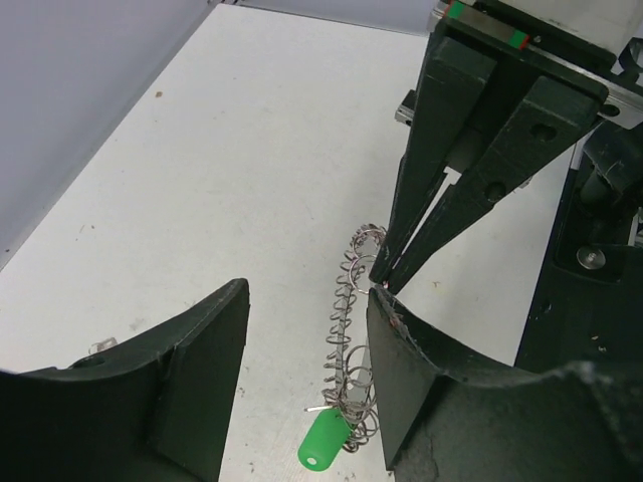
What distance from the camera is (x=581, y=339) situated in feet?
1.396

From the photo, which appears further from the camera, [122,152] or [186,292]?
[122,152]

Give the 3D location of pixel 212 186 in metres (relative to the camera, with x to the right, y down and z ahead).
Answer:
(-0.161, -0.089, 0.594)

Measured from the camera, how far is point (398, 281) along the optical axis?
0.653 ft

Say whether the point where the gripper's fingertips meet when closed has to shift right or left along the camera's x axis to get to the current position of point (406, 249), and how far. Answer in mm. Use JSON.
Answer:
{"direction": "right", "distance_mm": 47}

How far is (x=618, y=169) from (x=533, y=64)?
1.103 feet

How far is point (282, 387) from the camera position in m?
0.452

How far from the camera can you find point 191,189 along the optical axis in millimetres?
598

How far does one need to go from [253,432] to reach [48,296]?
0.358m

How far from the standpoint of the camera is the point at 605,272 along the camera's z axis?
44.8 centimetres

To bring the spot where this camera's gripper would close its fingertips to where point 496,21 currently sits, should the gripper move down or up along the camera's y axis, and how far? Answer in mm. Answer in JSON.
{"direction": "up", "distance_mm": 94}

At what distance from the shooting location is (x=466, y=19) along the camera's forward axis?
13.4cm

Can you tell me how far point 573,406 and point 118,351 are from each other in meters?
0.080

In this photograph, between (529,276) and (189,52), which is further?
(189,52)

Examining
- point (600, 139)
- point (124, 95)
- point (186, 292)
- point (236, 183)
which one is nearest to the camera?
point (600, 139)

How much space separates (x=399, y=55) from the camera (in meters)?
0.656

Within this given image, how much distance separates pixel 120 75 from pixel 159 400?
0.792 metres

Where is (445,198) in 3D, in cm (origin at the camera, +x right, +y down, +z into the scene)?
(5.4, -2.0, 16.9)

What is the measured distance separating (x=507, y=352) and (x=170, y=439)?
17.11 inches

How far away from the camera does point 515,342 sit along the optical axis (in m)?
0.436

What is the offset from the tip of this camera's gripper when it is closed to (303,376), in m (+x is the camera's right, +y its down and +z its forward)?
(-0.013, 0.133, 0.305)

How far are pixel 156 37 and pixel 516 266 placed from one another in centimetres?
74.5

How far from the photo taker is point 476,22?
0.134 metres

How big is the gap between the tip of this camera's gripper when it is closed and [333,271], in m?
0.356

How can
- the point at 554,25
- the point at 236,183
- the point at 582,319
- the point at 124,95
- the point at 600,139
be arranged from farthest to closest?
1. the point at 124,95
2. the point at 236,183
3. the point at 582,319
4. the point at 600,139
5. the point at 554,25

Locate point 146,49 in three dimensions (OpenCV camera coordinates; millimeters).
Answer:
(-326, -369, 737)

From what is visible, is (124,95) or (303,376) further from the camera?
(124,95)
